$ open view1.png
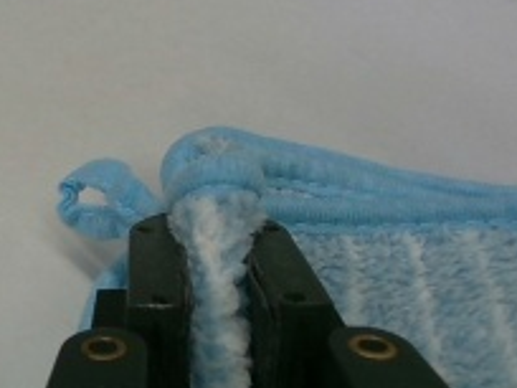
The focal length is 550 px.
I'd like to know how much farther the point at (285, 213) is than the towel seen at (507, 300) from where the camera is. 0.021 meters.
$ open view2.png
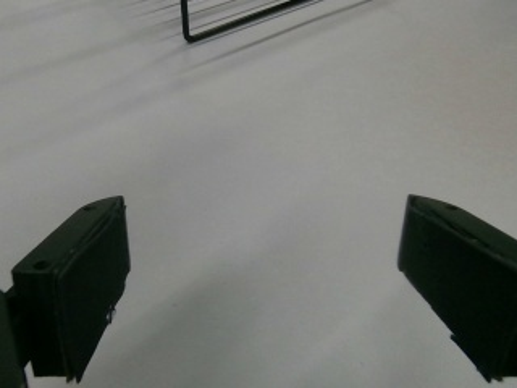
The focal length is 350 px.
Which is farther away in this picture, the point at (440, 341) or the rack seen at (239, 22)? The rack seen at (239, 22).
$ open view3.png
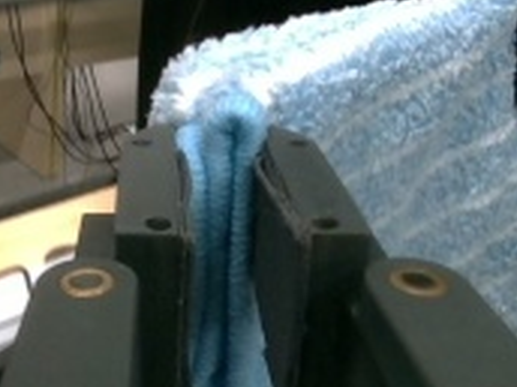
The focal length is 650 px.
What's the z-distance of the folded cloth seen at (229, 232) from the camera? 0.098 meters.
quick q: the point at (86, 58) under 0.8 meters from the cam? No.
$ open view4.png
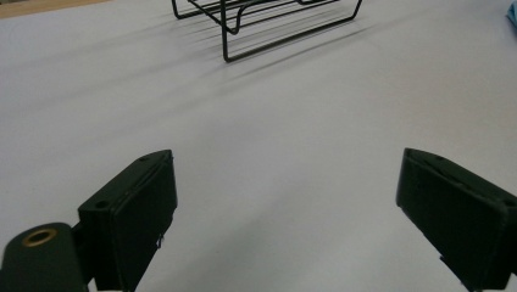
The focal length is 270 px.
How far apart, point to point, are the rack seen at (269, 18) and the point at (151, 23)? 0.139 meters.
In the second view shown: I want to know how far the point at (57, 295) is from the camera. 0.060 meters.
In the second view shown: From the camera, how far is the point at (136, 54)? 0.227 meters.
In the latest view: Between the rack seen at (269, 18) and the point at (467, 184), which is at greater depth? The rack seen at (269, 18).
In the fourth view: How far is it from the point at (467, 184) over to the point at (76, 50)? 0.319 meters.
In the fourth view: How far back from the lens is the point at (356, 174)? 0.186 meters.
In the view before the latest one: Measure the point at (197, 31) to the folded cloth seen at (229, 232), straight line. 1.423 meters.
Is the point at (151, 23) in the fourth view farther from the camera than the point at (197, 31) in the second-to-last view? No.
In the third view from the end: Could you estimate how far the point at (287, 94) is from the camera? 0.218 meters.
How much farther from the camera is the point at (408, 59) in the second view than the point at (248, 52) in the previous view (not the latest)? 0.139 meters.
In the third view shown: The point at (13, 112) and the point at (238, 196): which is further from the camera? The point at (13, 112).
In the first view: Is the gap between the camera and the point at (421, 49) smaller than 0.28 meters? Yes.
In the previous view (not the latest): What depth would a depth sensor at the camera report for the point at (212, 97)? 0.100 meters.
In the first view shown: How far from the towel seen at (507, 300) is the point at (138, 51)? 0.131 meters.
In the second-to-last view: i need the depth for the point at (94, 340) 0.060 meters.
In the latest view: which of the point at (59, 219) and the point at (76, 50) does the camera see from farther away The point at (76, 50).
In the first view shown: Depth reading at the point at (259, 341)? 0.081 meters.
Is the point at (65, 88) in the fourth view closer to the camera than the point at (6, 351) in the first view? No.
